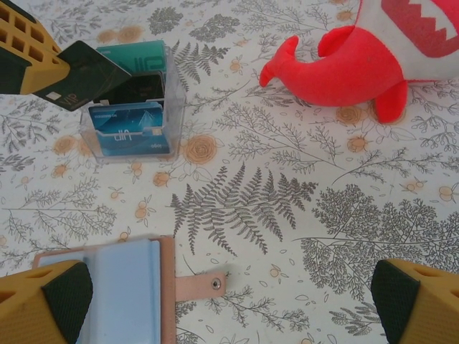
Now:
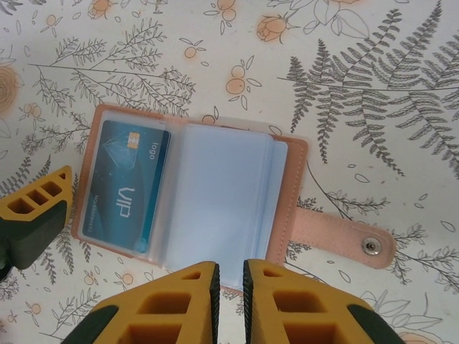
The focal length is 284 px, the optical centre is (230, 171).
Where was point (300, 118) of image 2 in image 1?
[178, 229]
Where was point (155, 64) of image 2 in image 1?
[92, 203]
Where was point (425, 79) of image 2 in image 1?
[242, 201]
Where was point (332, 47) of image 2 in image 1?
[194, 187]
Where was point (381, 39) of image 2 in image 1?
[218, 181]
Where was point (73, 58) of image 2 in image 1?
[36, 203]
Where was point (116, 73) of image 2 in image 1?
[65, 210]
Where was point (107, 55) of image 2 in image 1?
[60, 199]
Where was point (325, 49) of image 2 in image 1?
[190, 188]
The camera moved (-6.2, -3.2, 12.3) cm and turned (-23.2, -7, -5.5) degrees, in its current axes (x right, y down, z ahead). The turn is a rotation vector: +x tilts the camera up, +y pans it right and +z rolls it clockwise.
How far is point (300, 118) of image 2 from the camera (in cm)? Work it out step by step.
In image 1: (178, 229)
Lens distortion: small
Without the rotation = (178, 229) rotated by (23.2, 7, 5.5) degrees = (214, 109)
Parallax in x = 214 − 300 = -86 px
Pixels from centre = 214 − 230 = -16 px
Depth = (focal length × move right − pixels from centre × move ahead) / parallax = (284 × (-6.2) − (-16) × 12.3) / (-86) = (-1760.8 − (-196.8)) / (-86) = -1564 / (-86) = 18.2 cm
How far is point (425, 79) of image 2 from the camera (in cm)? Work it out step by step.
In image 1: (242, 201)
Lens distortion: small
Without the rotation = (242, 201) rotated by (23.2, 7, 5.5) degrees = (281, 86)
Parallax in x = 281 − 425 = -144 px
Pixels from centre = 281 − 230 = 51 px
Depth = (focal length × move right − pixels from centre × move ahead) / parallax = (284 × (-6.2) − 51 × 12.3) / (-144) = (-1760.8 − 627.3) / (-144) = -2388.1 / (-144) = 16.6 cm
